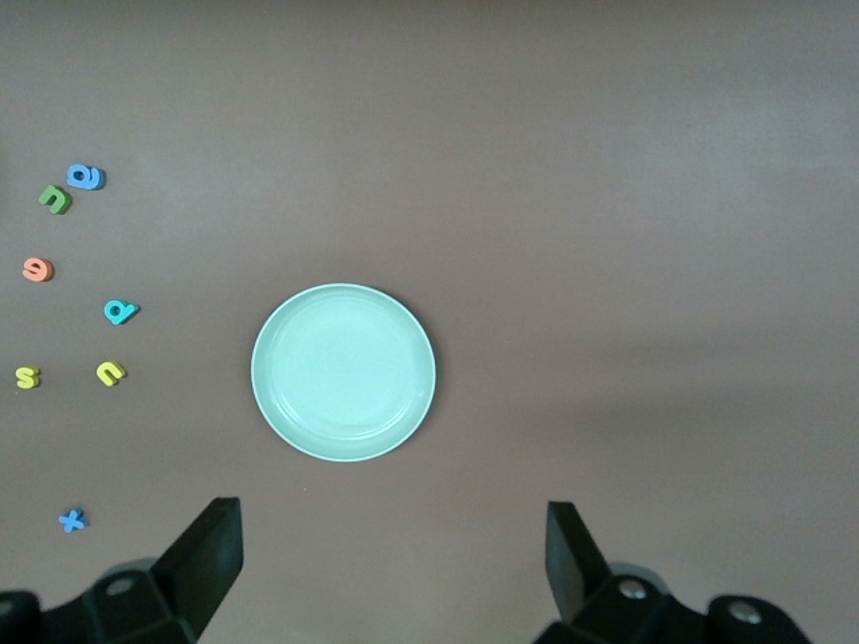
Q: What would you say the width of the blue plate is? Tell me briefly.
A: The blue plate is approximately 20.0 cm in width.
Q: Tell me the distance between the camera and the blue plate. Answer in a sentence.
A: Looking through the camera, the blue plate is about 57.9 cm away.
